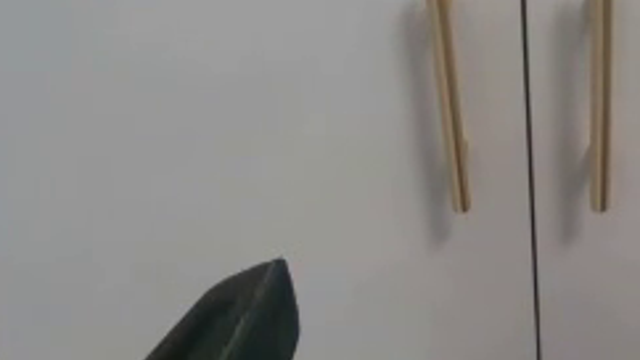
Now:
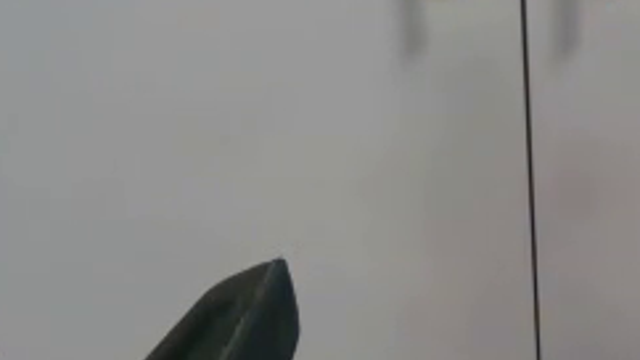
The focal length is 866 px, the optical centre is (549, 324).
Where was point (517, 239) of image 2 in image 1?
out of view
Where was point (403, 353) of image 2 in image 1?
out of view
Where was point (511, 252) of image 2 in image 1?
out of view
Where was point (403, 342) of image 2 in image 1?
out of view
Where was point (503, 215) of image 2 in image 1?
out of view
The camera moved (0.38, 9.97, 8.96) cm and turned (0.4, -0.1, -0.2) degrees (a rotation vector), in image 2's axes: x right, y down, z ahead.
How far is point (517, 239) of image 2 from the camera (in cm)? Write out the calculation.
Match in image 1: out of view, so can't triangulate
Depth by eye ≈ 55.4 cm
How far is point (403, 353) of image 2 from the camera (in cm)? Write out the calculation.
Match in image 1: out of view, so can't triangulate
Depth by eye ≈ 62.7 cm
